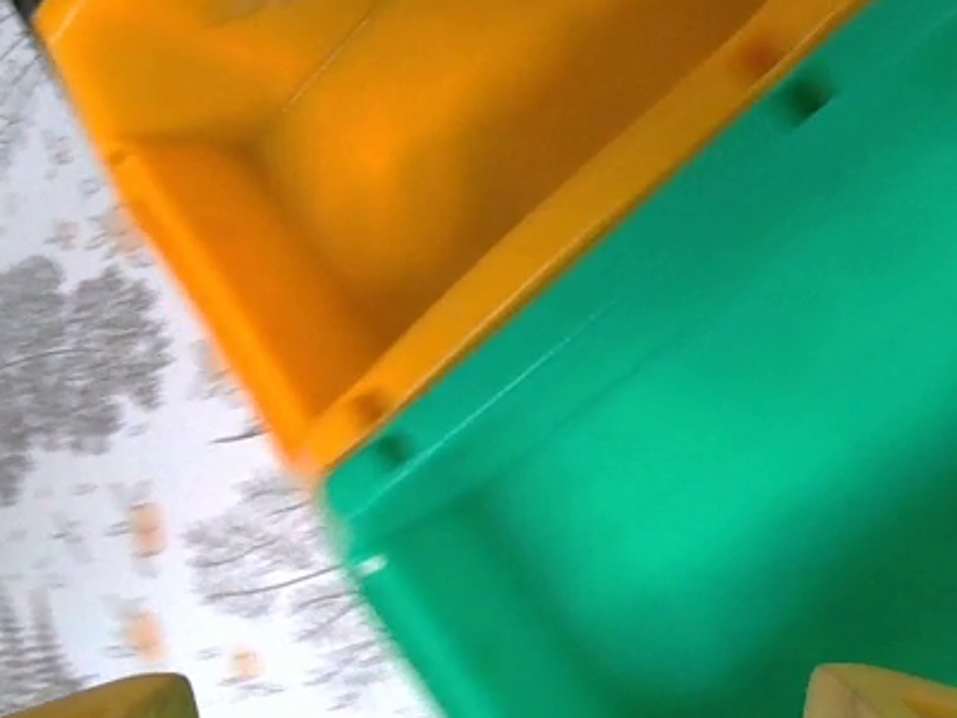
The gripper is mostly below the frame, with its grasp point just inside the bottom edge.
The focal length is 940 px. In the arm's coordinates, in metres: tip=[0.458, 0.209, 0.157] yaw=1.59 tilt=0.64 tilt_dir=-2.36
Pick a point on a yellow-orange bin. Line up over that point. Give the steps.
Yellow-orange bin: at (383, 39)
Where the gripper would land: (767, 509)
Gap right in the image ≈ -0.098 m
Gap up in the image ≈ 0.124 m
Image right, in the arm's axes = (cos(yaw), sin(yaw)) = (cos(1.59), sin(1.59)) = (-0.019, 1.000)
Image up, in the arm's axes = (-sin(yaw), cos(yaw)) = (-1.000, -0.019)
Move = gap right × image right + gap up × image up = -0.098 × (-0.019, 1.000) + 0.124 × (-1.000, -0.019) = (-0.122, -0.100) m
Target = tip + move = (0.458, 0.209) + (-0.122, -0.100) = (0.336, 0.109) m
Distance to move = √((-0.122)² + (-0.100)²) = 0.158 m
Already lined up (within 0.02 m)? 0.158 ≥ 0.02, so no
